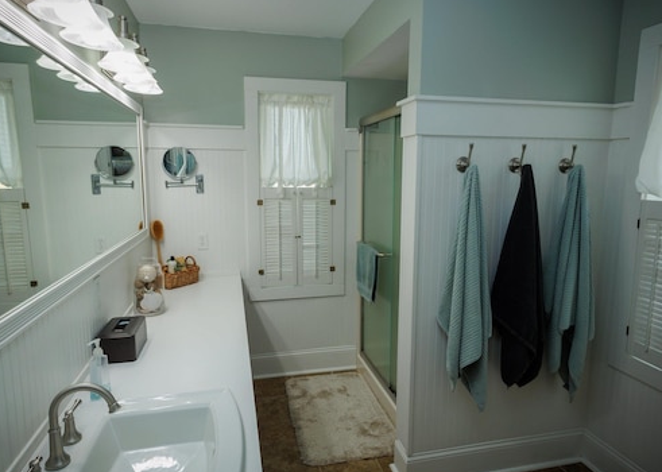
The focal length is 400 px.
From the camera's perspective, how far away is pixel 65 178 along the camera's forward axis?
131 centimetres

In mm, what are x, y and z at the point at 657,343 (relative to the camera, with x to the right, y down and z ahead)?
(1435, 472, 1784)

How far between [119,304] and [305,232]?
1.36 m

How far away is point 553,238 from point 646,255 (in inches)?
14.9

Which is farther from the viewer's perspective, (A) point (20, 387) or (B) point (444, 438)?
(B) point (444, 438)

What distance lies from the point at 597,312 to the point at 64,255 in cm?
237

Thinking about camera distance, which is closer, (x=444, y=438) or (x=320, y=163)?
(x=444, y=438)

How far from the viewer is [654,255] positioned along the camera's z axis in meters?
1.77

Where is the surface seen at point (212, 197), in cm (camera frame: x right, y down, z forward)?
(-83, -27, 282)

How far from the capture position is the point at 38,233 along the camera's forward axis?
1.08m

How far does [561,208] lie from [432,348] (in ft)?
2.96

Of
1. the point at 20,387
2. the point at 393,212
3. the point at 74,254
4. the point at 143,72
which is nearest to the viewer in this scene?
the point at 20,387

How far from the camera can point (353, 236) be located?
10.1ft

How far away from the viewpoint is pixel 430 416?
199 centimetres

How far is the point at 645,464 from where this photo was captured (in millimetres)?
1871

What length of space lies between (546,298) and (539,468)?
3.20ft

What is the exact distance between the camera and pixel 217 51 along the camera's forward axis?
269 cm

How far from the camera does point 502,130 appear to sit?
1838 mm

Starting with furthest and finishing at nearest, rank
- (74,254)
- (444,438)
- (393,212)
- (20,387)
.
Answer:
(393,212) → (444,438) → (74,254) → (20,387)

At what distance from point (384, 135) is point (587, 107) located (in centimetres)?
108

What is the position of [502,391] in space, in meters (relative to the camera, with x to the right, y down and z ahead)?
(0.87, 0.79, 2.06)

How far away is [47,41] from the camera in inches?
45.9

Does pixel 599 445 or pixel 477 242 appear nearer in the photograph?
pixel 477 242
